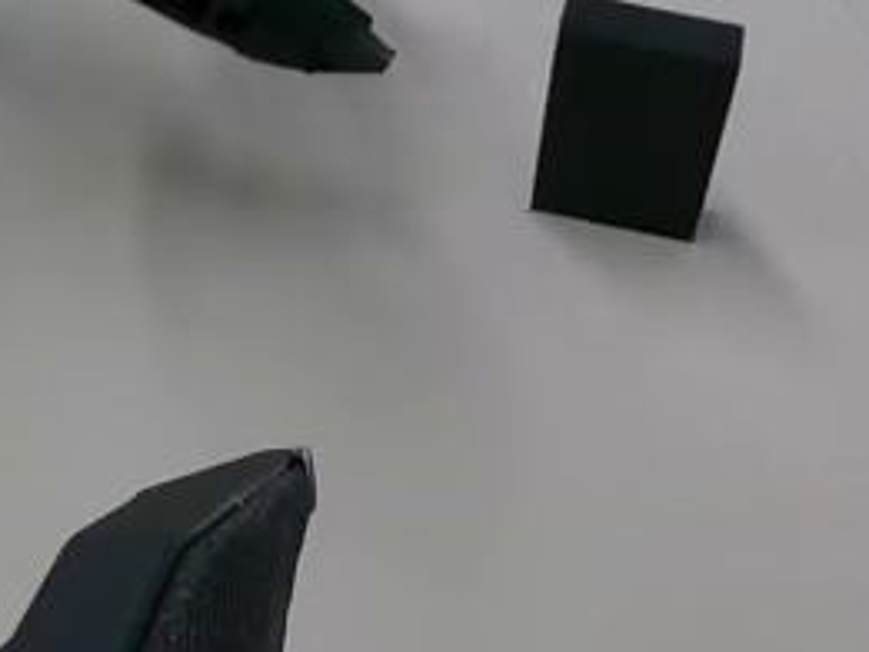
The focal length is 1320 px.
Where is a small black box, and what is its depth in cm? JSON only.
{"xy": [644, 78], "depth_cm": 30.4}
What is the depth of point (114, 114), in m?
0.326
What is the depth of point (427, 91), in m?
0.358
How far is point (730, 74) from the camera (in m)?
0.301
